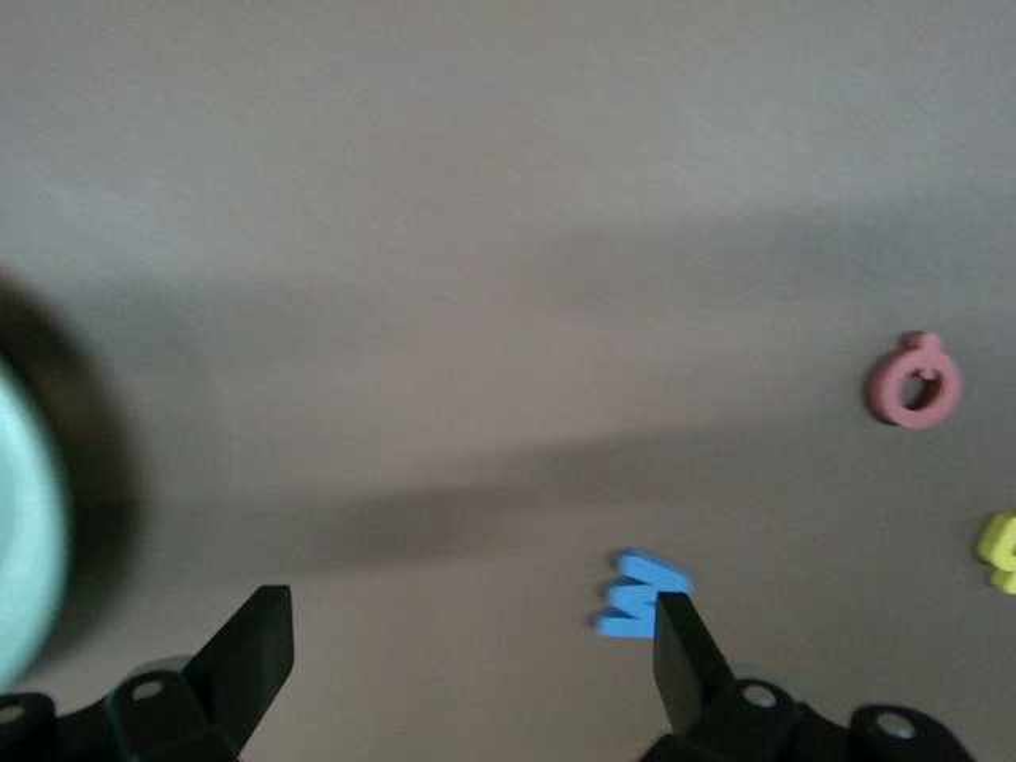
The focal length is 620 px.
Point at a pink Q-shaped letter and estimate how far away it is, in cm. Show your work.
Position in the image: (923, 361)
Opposite edges: (884, 419), (948, 355)
Span in pixels = √((948 − 884)² + (419 − 355)²) = 91 px
Physical span ≈ 3.7 cm
Distance from the camera = focal length × physical span ÷ span in pixels = 620 × 3.7 ÷ 91 = 25.2 cm
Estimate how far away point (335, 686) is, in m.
0.27
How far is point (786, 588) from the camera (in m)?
0.27
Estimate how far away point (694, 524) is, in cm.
25.9
